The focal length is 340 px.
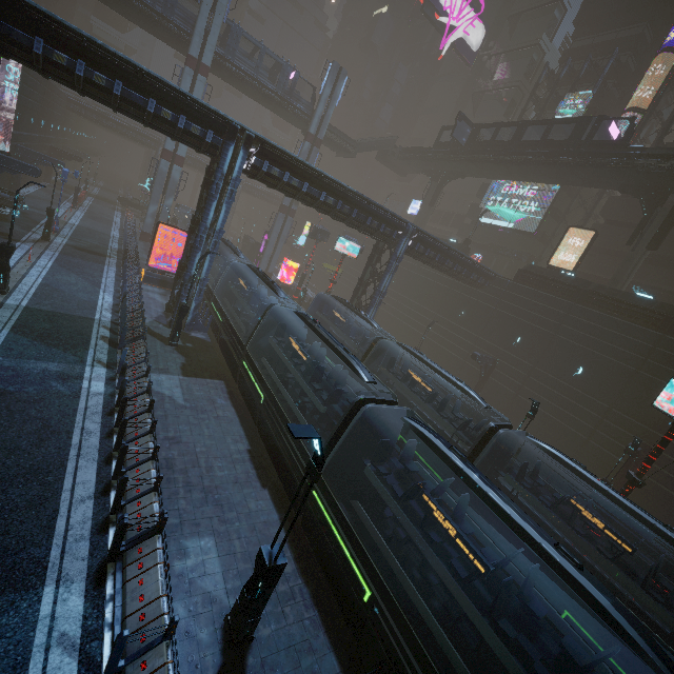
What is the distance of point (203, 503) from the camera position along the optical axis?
10.4 m

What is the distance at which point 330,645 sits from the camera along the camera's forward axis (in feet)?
27.0

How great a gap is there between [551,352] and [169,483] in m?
29.5

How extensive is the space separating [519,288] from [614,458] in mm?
15347

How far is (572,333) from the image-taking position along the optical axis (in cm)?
2723

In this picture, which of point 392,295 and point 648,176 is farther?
point 392,295

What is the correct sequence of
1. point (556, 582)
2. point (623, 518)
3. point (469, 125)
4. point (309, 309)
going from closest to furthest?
1. point (556, 582)
2. point (623, 518)
3. point (309, 309)
4. point (469, 125)

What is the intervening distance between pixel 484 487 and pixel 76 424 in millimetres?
12471

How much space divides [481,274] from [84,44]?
31.0 metres

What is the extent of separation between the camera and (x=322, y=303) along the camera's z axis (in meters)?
26.7

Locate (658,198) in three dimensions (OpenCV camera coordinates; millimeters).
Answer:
(26090, -11230, 27328)

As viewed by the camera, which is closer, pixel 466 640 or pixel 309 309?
pixel 466 640

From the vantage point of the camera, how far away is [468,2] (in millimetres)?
55312

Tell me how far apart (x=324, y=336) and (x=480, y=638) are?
9.82 m

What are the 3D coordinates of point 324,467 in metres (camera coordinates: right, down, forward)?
(-0.37, 3.98, 10.32)

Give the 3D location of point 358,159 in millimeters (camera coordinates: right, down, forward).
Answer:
(5105, -41960, 79688)

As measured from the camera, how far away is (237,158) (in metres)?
18.4

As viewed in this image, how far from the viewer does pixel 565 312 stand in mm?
28125

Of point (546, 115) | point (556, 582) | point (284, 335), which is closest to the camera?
point (556, 582)

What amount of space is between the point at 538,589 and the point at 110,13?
11656 cm

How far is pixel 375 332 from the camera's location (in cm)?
4497

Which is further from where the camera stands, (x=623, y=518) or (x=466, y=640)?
(x=623, y=518)

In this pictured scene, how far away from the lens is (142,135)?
179 ft
